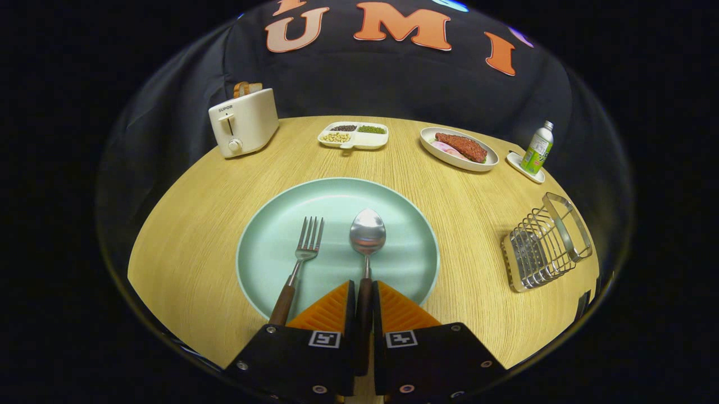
Straight-line distance, the spoon at <367, 238> to the pale green plate at <270, 252> in inches? Just the number.
4.2
Straight-line distance, point <263, 318> to point <285, 338> in inches? Just the number.
4.2
Straight-line distance, point <240, 212> to point <368, 129> in inches? Just the number.
14.3
